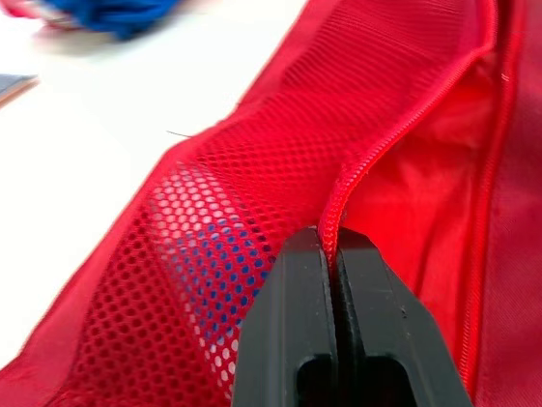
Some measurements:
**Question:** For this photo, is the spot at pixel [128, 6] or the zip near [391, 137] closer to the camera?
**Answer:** The zip near [391, 137].

